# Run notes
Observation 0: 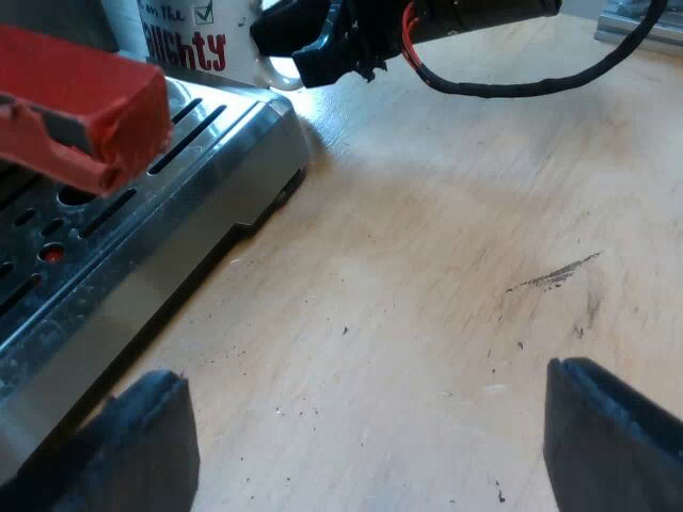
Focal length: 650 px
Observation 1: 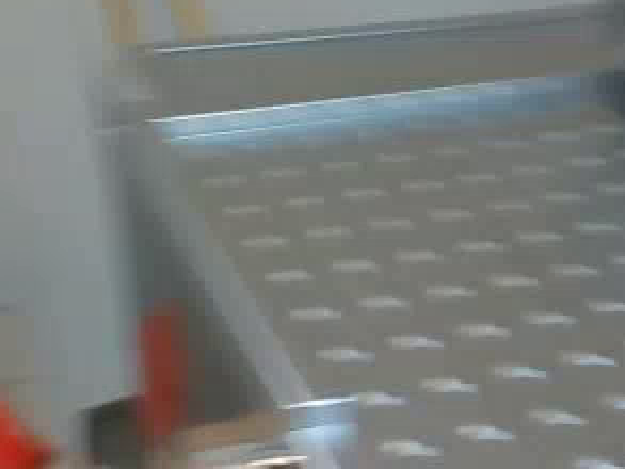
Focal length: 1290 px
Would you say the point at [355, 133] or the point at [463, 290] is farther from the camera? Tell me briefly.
The point at [355, 133], by depth.

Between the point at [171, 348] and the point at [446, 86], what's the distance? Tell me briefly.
Around 12.1 centimetres.

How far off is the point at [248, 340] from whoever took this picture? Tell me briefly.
Estimated at 29.7 centimetres.

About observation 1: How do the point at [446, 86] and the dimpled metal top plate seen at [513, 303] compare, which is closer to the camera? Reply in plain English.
The dimpled metal top plate seen at [513, 303], by the look of it.

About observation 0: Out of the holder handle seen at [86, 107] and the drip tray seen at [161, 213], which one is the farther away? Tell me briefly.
The drip tray, I'd say.

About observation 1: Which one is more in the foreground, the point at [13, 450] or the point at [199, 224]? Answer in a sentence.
Pretty sure it's the point at [199, 224].

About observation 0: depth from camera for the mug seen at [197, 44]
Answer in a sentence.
The depth is 40.5 centimetres.

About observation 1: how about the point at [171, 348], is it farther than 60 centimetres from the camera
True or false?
False.

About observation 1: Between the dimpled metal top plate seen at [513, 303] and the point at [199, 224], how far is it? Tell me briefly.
Around 8.6 centimetres.

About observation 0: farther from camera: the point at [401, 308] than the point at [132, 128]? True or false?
True.

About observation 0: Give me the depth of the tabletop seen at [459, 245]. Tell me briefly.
Roughly 36.1 centimetres from the viewpoint.

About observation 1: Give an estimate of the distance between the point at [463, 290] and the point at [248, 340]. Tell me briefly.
Roughly 5.7 centimetres in a straight line.

